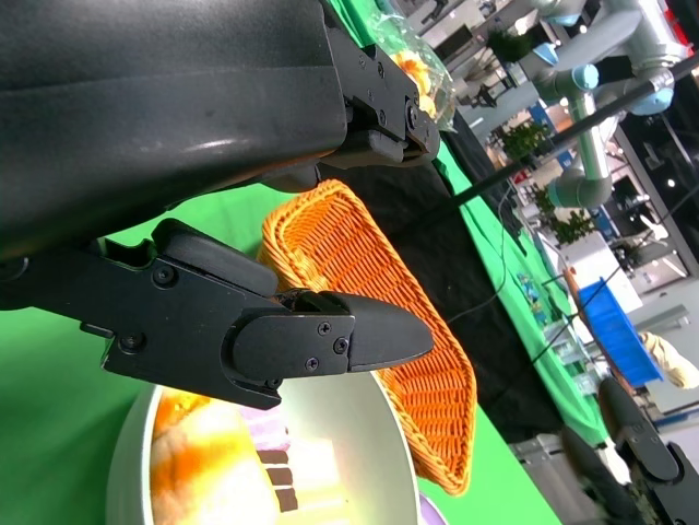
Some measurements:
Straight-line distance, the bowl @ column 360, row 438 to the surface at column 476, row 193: 0.715 m.
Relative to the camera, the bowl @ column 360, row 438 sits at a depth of 0.309 m.
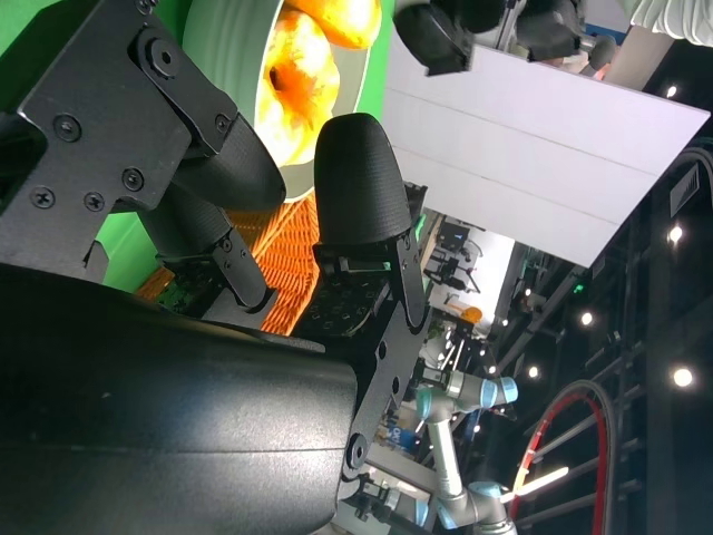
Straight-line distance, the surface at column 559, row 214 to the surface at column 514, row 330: 4.134 m.
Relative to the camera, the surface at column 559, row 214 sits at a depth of 2.687 m.
